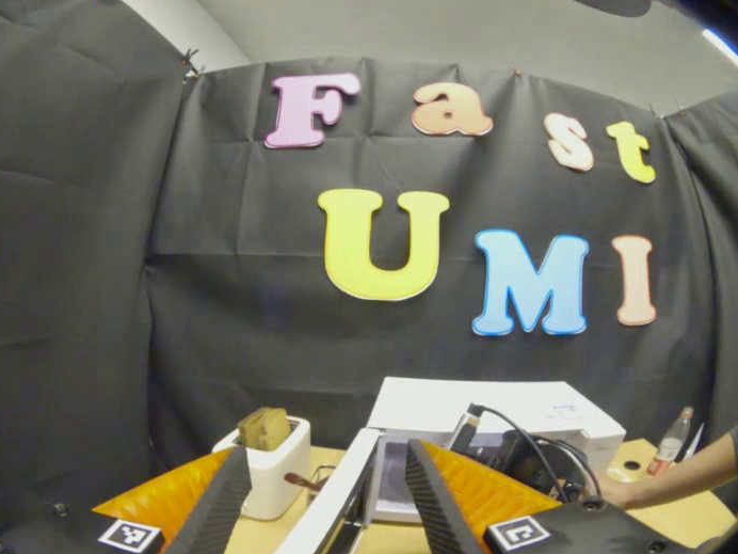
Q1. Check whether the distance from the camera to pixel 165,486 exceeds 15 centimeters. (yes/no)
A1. No

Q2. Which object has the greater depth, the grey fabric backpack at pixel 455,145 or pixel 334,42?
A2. Grey fabric backpack not found

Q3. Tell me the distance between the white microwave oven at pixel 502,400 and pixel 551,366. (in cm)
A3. 41.6

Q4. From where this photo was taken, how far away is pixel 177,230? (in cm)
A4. 85.7

